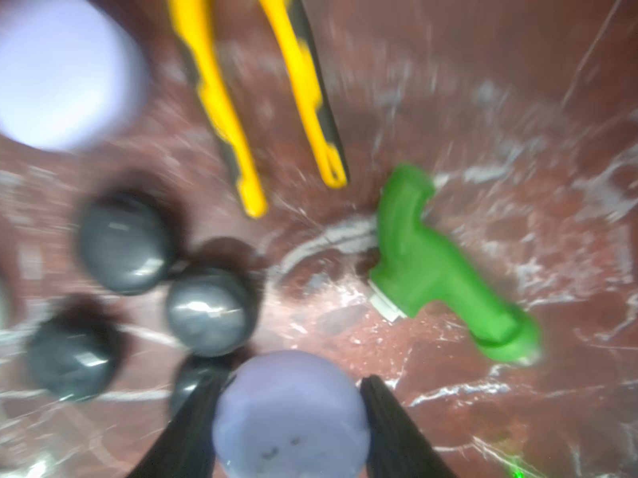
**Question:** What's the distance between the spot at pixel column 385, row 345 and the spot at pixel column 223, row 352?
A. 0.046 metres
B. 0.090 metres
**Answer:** B

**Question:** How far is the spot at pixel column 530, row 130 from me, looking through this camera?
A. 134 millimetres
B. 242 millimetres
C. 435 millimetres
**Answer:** A

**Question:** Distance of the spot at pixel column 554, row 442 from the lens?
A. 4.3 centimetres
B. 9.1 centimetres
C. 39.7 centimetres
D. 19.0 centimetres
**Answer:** D

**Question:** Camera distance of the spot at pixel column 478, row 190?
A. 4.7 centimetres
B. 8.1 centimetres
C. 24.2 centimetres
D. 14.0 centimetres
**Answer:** D

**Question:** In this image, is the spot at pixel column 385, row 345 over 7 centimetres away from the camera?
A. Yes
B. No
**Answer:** A

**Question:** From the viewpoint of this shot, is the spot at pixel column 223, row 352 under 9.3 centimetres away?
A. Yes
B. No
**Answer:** B

